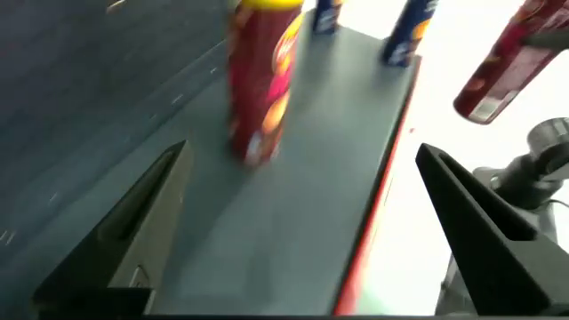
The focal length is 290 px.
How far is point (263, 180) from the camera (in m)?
0.358
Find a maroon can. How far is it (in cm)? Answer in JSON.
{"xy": [514, 62], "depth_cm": 36.1}
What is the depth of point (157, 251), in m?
0.092
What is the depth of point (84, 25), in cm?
25.5
